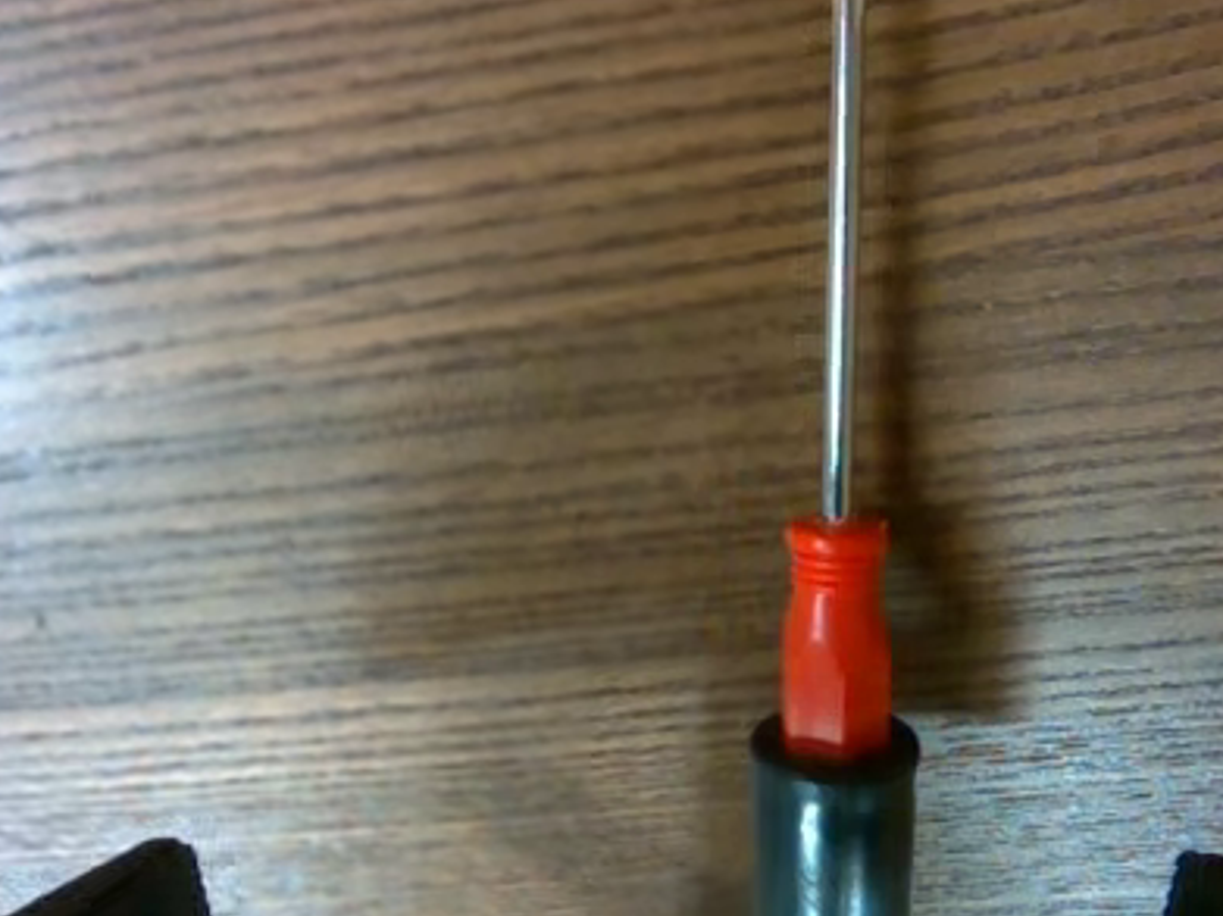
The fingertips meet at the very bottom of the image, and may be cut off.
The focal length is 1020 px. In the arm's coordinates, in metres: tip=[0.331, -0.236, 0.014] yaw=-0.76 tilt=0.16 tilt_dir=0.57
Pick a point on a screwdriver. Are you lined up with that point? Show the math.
Screwdriver: at (836, 639)
Where the gripper would land: (673, 763)
Offset right in the image ≈ 0.016 m
Offset up in the image ≈ 0.021 m
Image right, in the arm's axes = (cos(yaw), sin(yaw)) = (cos(-0.76), sin(-0.76)) = (0.725, -0.689)
Image up, in the arm's axes = (-sin(yaw), cos(yaw)) = (0.689, 0.725)
Move = offset right × image right + offset up × image up = 0.016 × (0.725, -0.689) + 0.021 × (0.689, 0.725) = (0.026, 0.004) m
Target = tip + move = (0.331, -0.236) + (0.026, 0.004) = (0.357, -0.232) m
Distance to move = √(0.026² + 0.004²) = 0.026 m
Lined up (within 0.02 m)? 0.026 ≥ 0.02, so no
